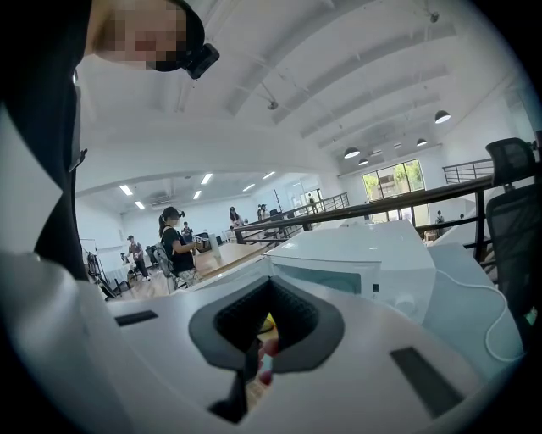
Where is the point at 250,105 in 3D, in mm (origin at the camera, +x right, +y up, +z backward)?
(-506, 2638, -2555)

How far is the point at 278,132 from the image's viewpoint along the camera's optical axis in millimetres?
3702

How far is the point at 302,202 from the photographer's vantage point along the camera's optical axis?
514.4 cm

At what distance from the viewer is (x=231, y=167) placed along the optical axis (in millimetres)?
2499

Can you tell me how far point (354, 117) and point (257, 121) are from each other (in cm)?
343.8

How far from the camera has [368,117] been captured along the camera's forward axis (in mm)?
3357

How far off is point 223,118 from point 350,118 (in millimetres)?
4199

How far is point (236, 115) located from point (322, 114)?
2.755 metres

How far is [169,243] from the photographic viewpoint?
108.7cm

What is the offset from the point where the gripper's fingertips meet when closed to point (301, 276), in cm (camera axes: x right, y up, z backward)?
(14.4, -22.7, -41.6)

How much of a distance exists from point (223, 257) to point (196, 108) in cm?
299.7

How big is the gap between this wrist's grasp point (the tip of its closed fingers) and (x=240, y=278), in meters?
0.293

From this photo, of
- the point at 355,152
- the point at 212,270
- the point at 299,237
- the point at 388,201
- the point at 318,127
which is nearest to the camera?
the point at 299,237

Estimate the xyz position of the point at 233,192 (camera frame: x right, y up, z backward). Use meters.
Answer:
(-1.616, 0.887, -5.315)

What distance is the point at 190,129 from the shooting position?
1.991 meters

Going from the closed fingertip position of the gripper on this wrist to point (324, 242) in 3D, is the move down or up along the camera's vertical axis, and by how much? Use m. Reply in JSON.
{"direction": "down", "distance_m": 0.040}

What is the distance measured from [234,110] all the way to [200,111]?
0.774m

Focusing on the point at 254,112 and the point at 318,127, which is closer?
the point at 254,112

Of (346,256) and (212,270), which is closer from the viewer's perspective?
(346,256)

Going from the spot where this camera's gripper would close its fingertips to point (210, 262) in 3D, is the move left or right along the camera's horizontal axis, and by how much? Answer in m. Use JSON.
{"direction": "left", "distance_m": 0.716}

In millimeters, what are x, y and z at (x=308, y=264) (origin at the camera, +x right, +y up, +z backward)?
(97, -131, -310)

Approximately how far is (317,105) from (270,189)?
345.7cm

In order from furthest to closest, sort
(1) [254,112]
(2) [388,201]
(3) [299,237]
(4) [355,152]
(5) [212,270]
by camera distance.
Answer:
(4) [355,152], (1) [254,112], (5) [212,270], (2) [388,201], (3) [299,237]

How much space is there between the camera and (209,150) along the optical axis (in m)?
2.221

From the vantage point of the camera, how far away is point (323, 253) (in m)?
0.312

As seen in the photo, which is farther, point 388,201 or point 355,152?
point 355,152

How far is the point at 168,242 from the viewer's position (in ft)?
3.558
